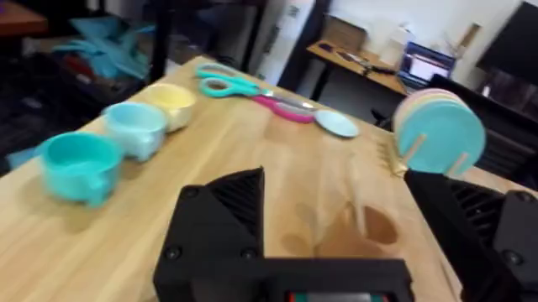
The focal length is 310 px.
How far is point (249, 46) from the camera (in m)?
2.229
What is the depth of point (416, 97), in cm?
49.4
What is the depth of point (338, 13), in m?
1.990
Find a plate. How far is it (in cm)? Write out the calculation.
Location: (331, 120)
Endpoints: (315, 113), (358, 134)
Span in the image = sqrt((358 - 315)^2 + (134 - 113)^2) = 48 px
Actual span ≈ 8.2 cm
Depth = focal length * actual span / span in the image = 310 * 8.2 / 48 = 53.0 cm
